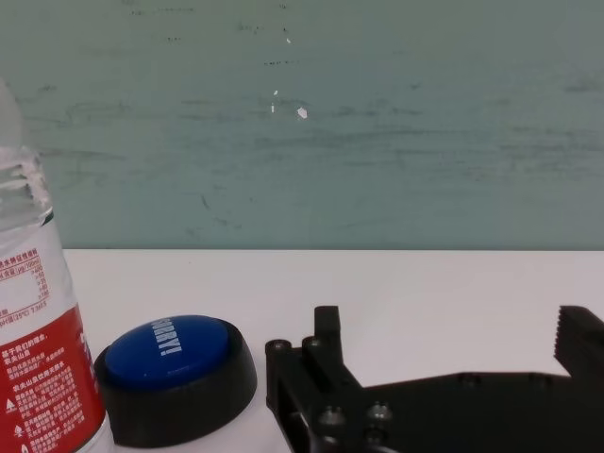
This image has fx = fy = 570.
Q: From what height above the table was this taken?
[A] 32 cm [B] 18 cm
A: [B] 18 cm
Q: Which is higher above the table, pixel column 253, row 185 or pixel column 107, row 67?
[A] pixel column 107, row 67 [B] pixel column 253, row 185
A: [A] pixel column 107, row 67
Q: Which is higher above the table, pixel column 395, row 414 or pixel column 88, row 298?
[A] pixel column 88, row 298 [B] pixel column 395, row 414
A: [B] pixel column 395, row 414
